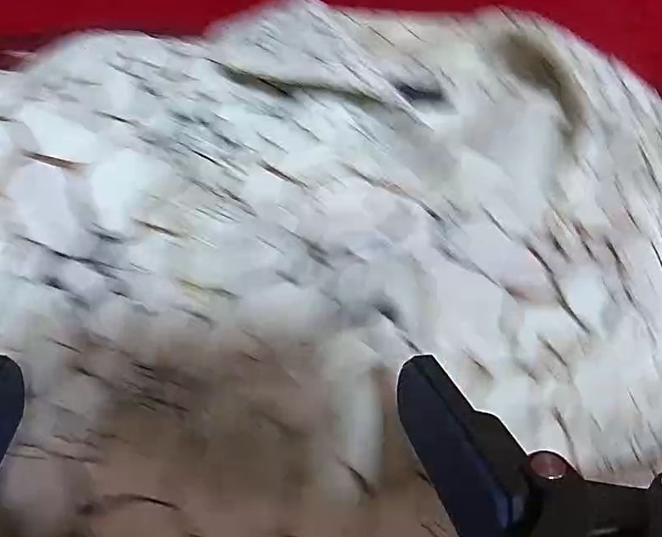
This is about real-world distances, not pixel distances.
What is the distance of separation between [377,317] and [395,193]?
6.8 centimetres

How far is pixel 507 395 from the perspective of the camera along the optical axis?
0.139m

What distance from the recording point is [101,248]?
15.0 cm

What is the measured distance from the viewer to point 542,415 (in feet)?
0.442

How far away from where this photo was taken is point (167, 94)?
203 mm

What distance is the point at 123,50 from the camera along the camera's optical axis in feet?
0.673

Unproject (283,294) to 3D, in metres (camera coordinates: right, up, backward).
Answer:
(-0.016, -0.009, -0.170)

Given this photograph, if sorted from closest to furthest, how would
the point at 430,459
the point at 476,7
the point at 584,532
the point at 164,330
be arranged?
the point at 584,532 → the point at 430,459 → the point at 164,330 → the point at 476,7

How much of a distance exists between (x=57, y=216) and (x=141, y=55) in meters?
0.109

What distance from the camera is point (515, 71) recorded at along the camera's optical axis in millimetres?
302

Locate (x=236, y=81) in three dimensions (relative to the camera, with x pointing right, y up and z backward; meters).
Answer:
(-0.044, 0.091, -0.233)

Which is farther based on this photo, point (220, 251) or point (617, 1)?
point (617, 1)

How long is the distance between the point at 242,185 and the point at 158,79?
0.063m

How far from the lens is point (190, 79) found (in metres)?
0.217

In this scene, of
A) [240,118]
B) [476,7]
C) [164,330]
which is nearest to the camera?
[164,330]

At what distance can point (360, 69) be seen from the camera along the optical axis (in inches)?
9.81

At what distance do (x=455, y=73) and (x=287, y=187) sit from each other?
0.533 feet

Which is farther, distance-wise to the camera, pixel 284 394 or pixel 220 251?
pixel 220 251

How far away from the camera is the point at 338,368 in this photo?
150mm

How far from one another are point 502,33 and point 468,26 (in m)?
0.029

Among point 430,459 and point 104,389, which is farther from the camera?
point 104,389

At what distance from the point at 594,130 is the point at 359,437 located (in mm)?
209

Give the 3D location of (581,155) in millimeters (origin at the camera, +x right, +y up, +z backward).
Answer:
(133, 53, -237)
